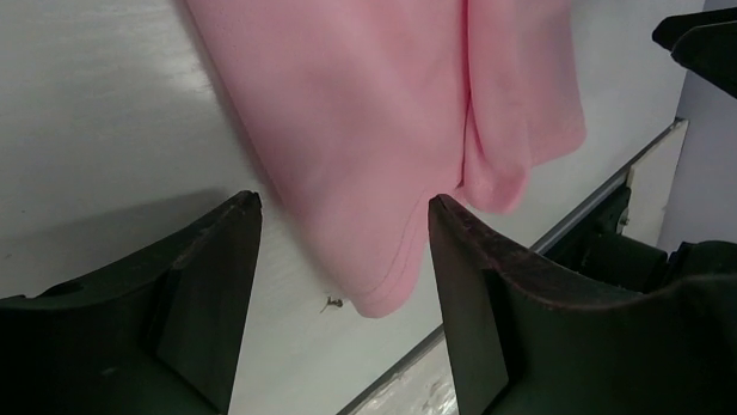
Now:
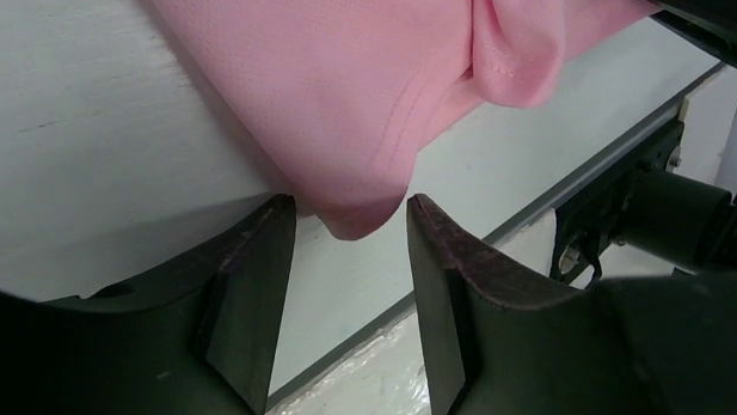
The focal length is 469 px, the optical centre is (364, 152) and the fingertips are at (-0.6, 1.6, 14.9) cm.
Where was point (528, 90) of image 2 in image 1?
[505, 201]
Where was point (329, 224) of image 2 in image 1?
[354, 302]
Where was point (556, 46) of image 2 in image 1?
[524, 169]
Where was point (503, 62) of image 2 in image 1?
[486, 180]
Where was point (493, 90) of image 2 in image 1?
[479, 199]
